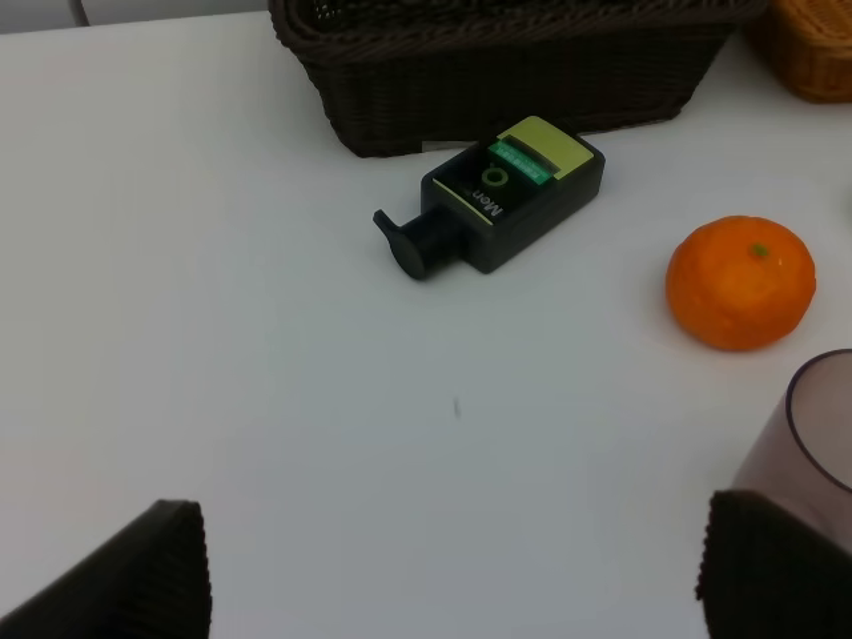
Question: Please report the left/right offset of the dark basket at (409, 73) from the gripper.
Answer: 1.5 cm left to line up with the dark basket at (409, 73).

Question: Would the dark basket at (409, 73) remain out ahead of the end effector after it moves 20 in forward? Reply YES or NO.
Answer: NO

